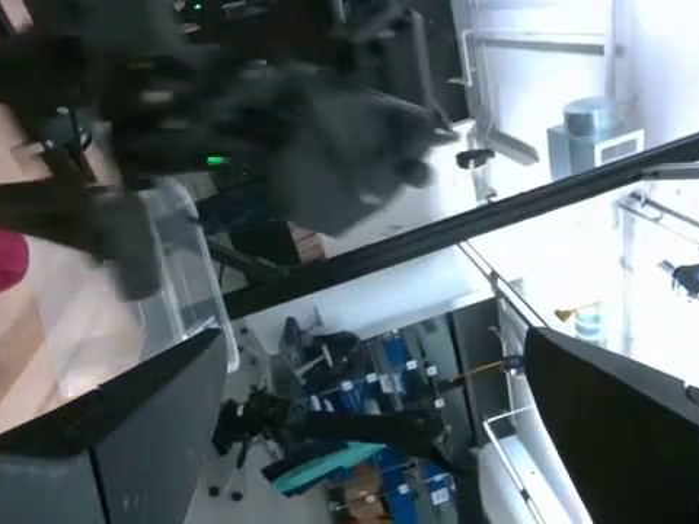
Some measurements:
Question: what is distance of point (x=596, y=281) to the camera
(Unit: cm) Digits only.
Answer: 342.4

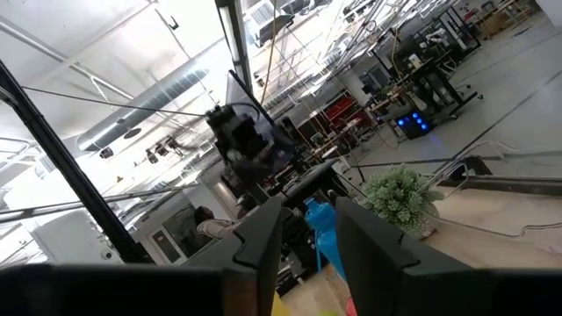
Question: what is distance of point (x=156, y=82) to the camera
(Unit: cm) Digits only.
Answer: 325.2

